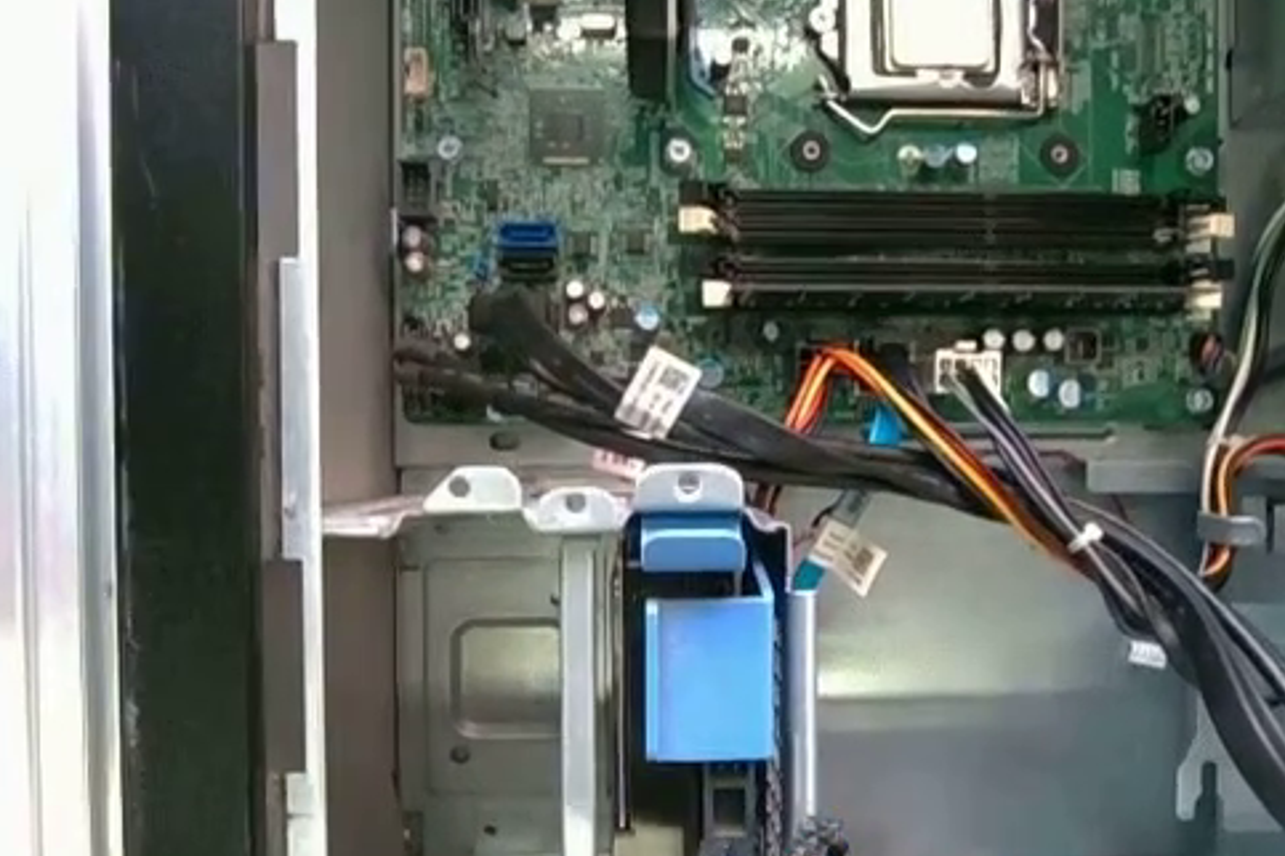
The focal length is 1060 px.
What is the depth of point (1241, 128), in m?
0.329
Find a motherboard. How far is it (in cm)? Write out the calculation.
Position in the image: (762, 94)
Endpoints: (397, 128), (1219, 128)
Apparent size = 1219 - 397 = 822 px
Actual size: about 24.6 cm
Depth = focal length * actual size / apparent size = 1060 * 24.6 / 822 = 31.7 cm
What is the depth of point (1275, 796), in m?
0.214
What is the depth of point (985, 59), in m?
0.308
